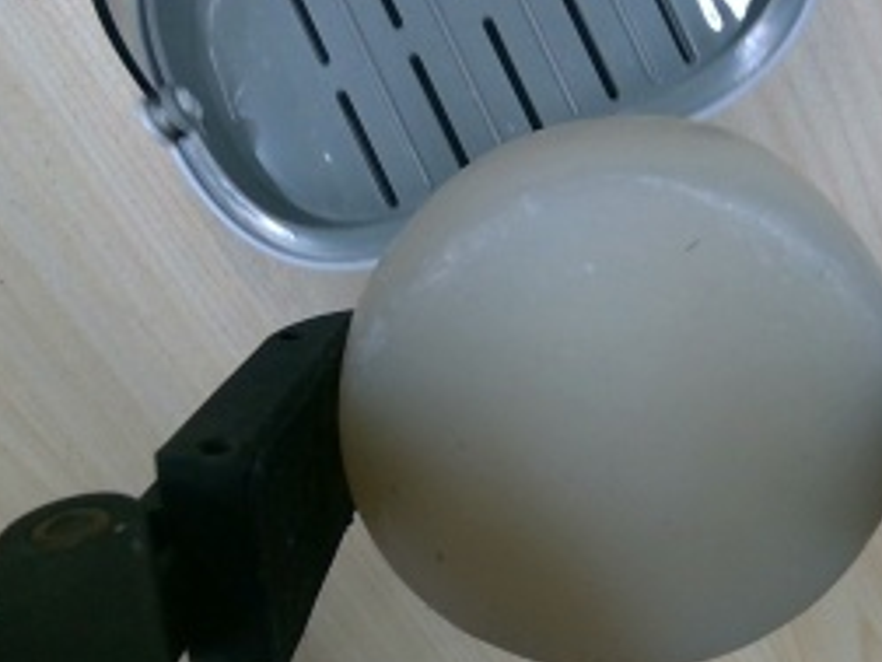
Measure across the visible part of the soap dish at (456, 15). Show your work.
Physical size ≈ 12.8 cm
Opposite edges: (145, 78), (747, 78)
Apparent size = 747 - 145 = 602 px
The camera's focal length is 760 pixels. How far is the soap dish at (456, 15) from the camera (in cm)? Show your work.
Depth = focal length × physical size / apparent size = 760 × 12.8 / 602 = 16.2 cm
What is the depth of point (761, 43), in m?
0.168
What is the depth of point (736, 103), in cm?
19.5
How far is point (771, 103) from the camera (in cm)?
19.5
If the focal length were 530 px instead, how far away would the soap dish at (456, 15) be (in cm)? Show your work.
Depth = focal length × physical size / apparent size = 530 × 12.8 / 602 = 11.3 cm
